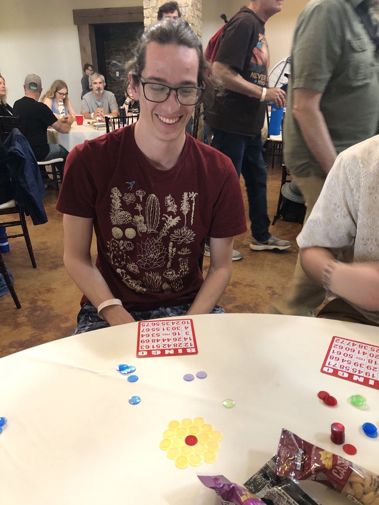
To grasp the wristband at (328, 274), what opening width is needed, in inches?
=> 0.8 inches
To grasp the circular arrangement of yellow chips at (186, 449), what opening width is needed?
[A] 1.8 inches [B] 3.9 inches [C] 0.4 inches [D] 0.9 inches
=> B
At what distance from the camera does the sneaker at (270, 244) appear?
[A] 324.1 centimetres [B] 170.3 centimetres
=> A
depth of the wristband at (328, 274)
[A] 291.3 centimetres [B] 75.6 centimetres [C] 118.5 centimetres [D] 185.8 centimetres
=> C
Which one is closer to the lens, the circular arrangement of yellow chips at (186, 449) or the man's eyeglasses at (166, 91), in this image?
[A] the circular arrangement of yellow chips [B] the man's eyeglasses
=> A
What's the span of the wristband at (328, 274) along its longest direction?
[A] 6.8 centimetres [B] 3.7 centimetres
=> A
